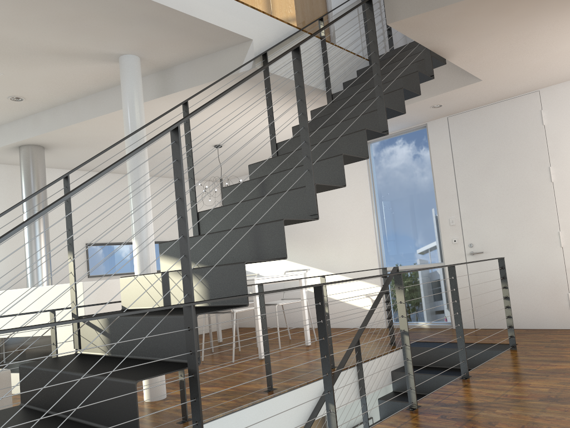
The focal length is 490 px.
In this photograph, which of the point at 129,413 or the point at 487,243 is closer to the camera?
the point at 129,413

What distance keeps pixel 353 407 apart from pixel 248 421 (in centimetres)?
246

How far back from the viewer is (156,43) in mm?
3380

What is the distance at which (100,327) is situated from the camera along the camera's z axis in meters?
2.12

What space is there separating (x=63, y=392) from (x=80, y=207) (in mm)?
4439

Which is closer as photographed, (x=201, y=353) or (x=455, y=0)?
(x=455, y=0)

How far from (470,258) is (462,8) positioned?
9.08 ft

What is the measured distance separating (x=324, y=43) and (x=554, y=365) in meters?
2.91

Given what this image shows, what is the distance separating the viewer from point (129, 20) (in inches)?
120

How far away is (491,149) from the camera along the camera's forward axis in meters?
4.85

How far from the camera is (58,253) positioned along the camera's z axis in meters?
5.59

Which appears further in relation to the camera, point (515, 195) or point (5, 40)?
point (515, 195)

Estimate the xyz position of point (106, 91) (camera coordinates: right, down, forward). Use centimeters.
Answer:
(-147, -112, 408)

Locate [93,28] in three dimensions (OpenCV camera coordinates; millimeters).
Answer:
(-1205, -1245, 3102)

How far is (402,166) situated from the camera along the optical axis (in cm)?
558

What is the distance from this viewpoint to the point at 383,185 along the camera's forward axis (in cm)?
575

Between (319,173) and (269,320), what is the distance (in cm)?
461

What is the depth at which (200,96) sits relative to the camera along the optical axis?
3.87 m

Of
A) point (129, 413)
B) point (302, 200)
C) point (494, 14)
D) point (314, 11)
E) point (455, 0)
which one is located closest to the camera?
point (129, 413)

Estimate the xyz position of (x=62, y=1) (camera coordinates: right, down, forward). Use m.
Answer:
(-1.25, -1.27, 2.78)

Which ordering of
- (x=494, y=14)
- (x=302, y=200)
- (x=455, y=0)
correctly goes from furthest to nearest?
(x=494, y=14), (x=455, y=0), (x=302, y=200)

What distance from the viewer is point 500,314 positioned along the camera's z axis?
4802 mm

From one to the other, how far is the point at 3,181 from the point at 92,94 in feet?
6.17
